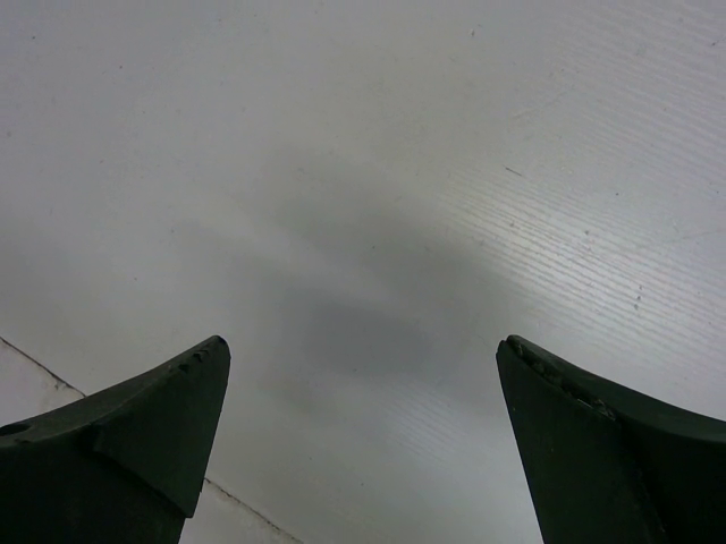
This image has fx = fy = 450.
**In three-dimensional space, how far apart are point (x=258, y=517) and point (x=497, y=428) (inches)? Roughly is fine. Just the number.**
7

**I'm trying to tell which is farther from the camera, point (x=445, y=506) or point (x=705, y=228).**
point (x=445, y=506)

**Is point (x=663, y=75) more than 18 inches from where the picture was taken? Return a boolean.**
false

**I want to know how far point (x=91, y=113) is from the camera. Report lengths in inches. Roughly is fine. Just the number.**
12

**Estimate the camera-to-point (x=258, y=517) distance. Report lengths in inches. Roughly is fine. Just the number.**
12

